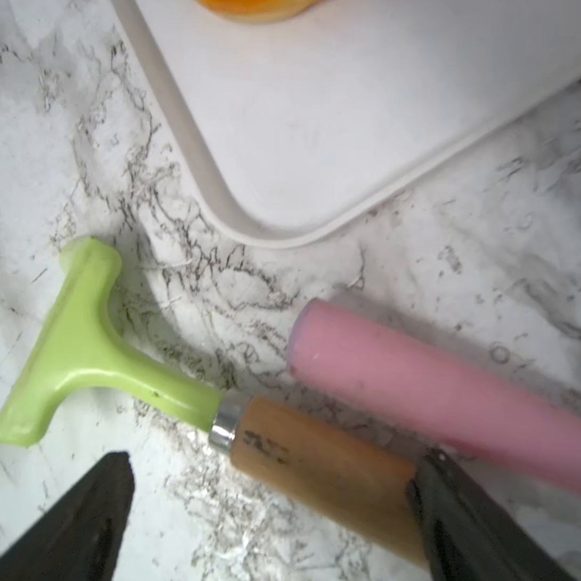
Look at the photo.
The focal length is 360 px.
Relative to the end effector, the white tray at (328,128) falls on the right.
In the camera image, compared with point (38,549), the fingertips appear higher.
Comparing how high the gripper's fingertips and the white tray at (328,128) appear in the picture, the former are lower.
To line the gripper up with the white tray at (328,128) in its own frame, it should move 2.0 cm to the right and 7.3 cm up.
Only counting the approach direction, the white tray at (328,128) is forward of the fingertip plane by 8.0 cm.
